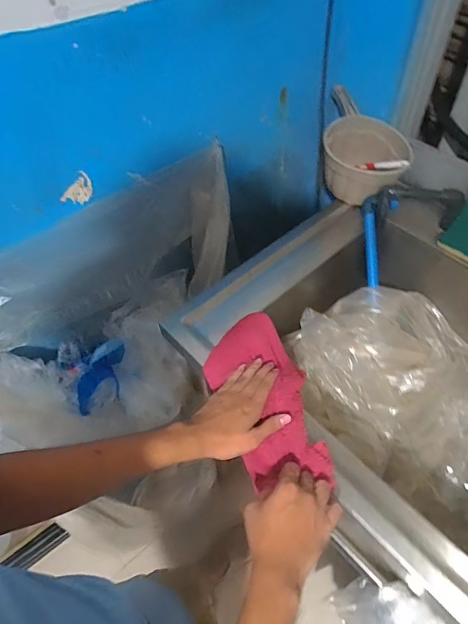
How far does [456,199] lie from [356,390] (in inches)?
15.43

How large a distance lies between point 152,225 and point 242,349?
29.6 centimetres

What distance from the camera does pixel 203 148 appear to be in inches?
29.17

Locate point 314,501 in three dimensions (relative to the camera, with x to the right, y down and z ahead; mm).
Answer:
(95, 213, 469)

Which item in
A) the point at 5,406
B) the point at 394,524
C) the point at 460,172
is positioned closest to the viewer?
the point at 394,524

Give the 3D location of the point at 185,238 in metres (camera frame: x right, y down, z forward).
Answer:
(-0.090, -0.148, 0.847)

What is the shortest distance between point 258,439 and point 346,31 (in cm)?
74.8

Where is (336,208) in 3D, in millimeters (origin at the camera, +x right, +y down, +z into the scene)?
(215, -212, 833)

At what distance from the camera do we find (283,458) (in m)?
0.548

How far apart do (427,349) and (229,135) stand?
1.905 feet

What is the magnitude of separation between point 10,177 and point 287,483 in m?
0.548

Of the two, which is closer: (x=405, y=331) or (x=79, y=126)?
(x=79, y=126)

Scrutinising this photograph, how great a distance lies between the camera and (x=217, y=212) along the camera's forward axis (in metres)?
0.816

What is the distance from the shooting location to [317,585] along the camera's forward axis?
1.197 meters

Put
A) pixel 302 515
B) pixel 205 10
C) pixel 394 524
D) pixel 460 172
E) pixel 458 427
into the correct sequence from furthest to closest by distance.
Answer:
pixel 458 427, pixel 460 172, pixel 205 10, pixel 394 524, pixel 302 515

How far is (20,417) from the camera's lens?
683mm

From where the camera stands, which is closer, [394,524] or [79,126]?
[394,524]

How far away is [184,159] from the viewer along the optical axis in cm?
73.7

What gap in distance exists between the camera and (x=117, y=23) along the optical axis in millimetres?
561

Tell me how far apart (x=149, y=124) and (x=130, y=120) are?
32 mm

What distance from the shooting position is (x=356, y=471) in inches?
21.99

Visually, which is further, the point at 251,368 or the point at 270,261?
the point at 270,261

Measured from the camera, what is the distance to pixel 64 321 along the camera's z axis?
77.4 cm
